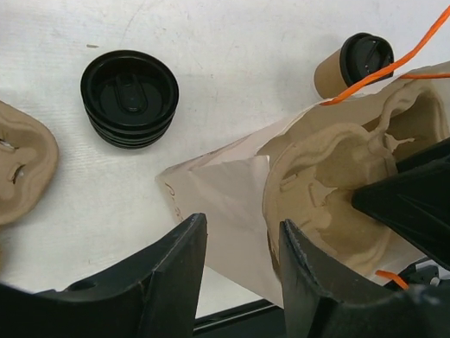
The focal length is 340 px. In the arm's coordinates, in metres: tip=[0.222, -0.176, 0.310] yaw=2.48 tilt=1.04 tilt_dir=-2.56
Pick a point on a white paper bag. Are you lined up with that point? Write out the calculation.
White paper bag: pixel (230, 188)
Going straight down, the gripper lands at: (134, 212)
Error right in the picture ≈ 0.022 m
Error up in the picture ≈ 0.019 m
Picture right, in the arm's axes = (cos(yaw), sin(yaw)) = (cos(2.48), sin(2.48)) = (-0.789, 0.614)
Picture up, in the arm's axes = (-sin(yaw), cos(yaw)) = (-0.614, -0.789)
Move = error right × picture right + error up × picture up = 0.022 × (-0.789, 0.614) + 0.019 × (-0.614, -0.789) = (-0.029, -0.001) m
New position = tip + move = (0.222, -0.176) + (-0.029, -0.001) = (0.193, -0.177) m
Length of the move = √((-0.029)² + (-0.001)²) = 0.029 m
Lined up (within 0.02 m)? 0.029 ≥ 0.02, so no
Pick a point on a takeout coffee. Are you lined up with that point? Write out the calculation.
Takeout coffee: pixel (354, 62)
Going straight down, the gripper lands at: (134, 212)
Error right in the picture ≈ 0.247 m
Error up in the picture ≈ 0.196 m
Picture right, in the arm's axes = (cos(yaw), sin(yaw)) = (cos(2.48), sin(2.48)) = (-0.789, 0.614)
Picture up, in the arm's axes = (-sin(yaw), cos(yaw)) = (-0.614, -0.789)
Move = error right × picture right + error up × picture up = 0.247 × (-0.789, 0.614) + 0.196 × (-0.614, -0.789) = (-0.315, -0.003) m
New position = tip + move = (0.222, -0.176) + (-0.315, -0.003) = (-0.093, -0.179) m
Length of the move = √((-0.315)² + (-0.003)²) = 0.315 m
Lined up (within 0.02 m)? 0.315 ≥ 0.02, so no
